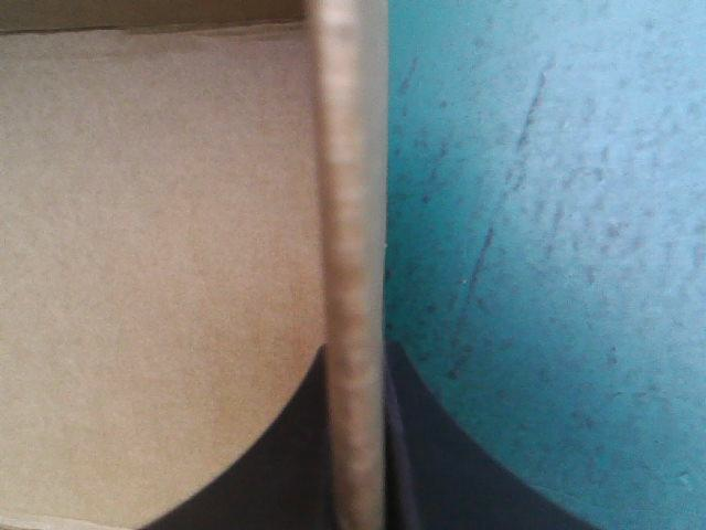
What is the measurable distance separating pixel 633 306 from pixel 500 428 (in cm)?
5.6

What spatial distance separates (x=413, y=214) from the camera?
195 millimetres

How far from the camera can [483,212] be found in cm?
18.6

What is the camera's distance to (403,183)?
0.648 feet

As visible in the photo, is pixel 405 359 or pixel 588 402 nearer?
pixel 405 359

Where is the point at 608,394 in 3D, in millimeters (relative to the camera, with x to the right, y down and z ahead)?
(77, 47, 166)

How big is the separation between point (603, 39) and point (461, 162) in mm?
60

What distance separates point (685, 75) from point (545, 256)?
70 mm

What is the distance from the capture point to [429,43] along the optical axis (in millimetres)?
202

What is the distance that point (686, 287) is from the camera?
0.162 m

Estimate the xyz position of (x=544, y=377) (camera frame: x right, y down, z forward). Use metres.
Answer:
(0.061, 0.043, 0.173)

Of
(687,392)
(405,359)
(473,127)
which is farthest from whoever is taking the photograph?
(473,127)

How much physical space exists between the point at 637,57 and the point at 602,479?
0.431 ft

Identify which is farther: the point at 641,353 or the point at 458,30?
the point at 458,30

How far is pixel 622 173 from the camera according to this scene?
6.80 inches

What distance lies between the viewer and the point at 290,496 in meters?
0.066

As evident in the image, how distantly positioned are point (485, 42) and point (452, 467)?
16.1 centimetres

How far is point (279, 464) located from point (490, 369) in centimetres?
11.9

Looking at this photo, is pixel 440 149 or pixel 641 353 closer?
pixel 641 353

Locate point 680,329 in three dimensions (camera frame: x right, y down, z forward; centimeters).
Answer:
(9.6, 2.6, 16.1)

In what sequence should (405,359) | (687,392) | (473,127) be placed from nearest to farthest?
(405,359) → (687,392) → (473,127)

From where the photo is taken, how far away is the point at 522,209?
181 millimetres

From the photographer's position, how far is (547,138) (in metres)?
0.183
